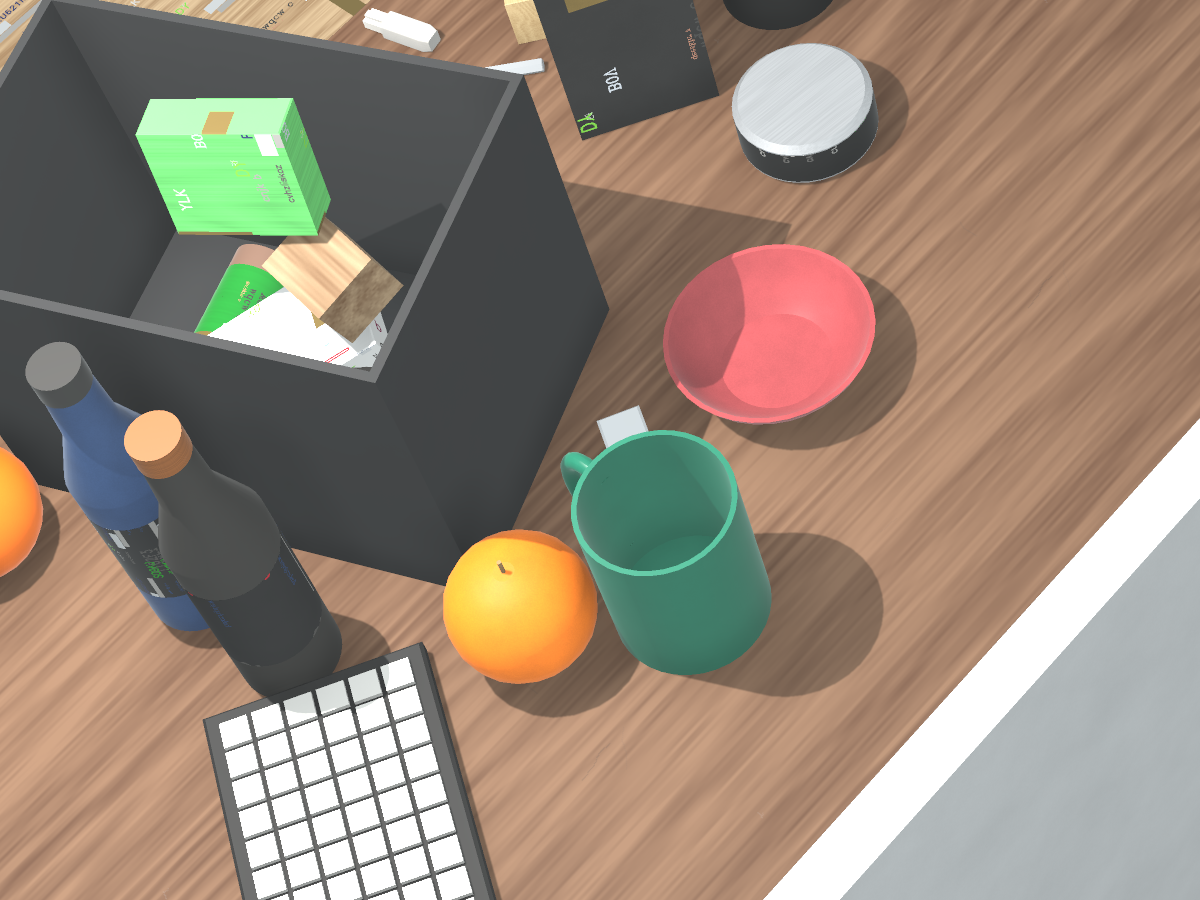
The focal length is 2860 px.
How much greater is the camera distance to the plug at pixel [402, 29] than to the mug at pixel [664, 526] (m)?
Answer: 0.25
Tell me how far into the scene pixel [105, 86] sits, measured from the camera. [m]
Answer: 1.68
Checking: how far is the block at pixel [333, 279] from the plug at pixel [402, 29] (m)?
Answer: 0.32
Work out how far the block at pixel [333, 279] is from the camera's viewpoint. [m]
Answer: 1.57
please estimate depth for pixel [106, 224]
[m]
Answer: 1.72
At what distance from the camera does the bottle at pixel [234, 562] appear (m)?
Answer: 1.48
